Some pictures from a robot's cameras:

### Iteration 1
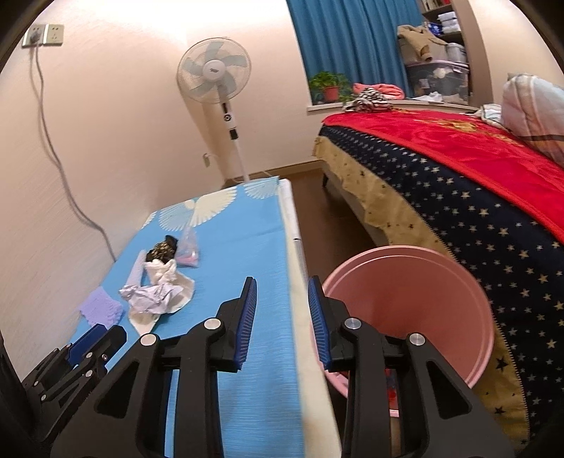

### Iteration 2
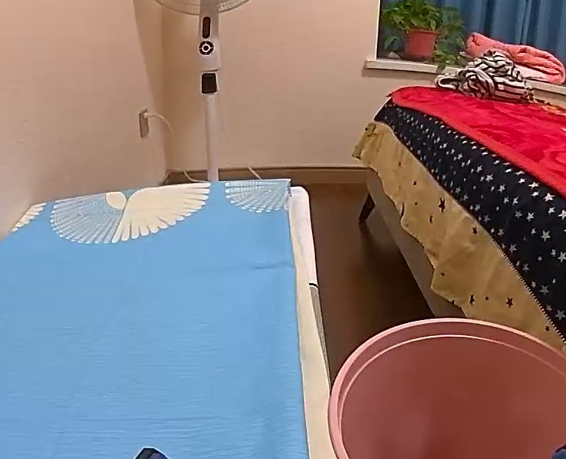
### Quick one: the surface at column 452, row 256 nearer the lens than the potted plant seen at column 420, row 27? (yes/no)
yes

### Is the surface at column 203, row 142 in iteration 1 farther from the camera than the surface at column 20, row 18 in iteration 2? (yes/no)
yes

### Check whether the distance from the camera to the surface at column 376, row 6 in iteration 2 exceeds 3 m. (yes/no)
no

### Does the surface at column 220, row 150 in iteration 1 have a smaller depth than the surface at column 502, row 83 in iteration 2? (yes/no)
no

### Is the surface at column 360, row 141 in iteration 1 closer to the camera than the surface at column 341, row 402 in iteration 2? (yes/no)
no

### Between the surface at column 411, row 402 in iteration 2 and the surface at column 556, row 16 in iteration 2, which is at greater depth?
the surface at column 556, row 16 in iteration 2

